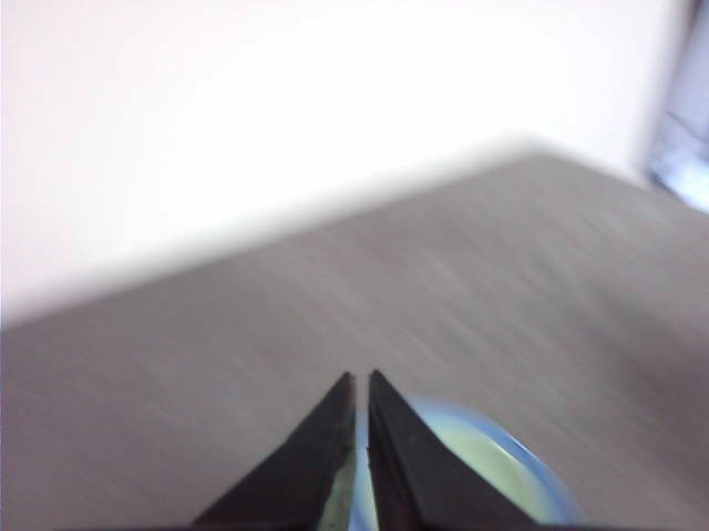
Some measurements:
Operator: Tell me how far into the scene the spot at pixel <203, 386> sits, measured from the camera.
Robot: Around 55.0cm.
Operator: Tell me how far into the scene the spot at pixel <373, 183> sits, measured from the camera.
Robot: Around 92.2cm.
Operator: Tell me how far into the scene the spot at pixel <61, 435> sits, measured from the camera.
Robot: Around 49.3cm.
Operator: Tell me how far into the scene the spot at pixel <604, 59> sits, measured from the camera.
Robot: Around 104.0cm.
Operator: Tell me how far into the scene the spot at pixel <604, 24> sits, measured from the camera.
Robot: Around 99.3cm.
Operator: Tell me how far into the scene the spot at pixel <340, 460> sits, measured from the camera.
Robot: Around 9.0cm.
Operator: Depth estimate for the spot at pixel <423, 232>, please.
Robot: Its depth is about 84.0cm.
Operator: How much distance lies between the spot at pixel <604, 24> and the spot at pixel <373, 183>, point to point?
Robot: My estimate is 56.2cm.
